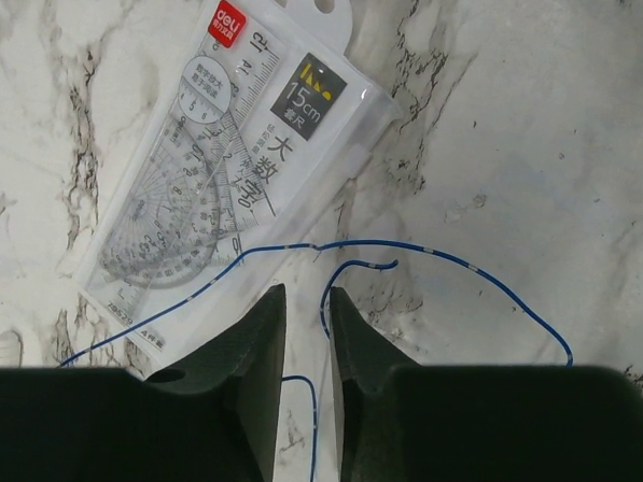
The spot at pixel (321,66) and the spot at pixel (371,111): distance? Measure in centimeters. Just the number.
2.4
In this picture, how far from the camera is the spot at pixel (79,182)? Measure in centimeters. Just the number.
20.9
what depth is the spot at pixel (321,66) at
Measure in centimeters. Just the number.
14.8
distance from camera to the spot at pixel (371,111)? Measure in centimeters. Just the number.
14.5
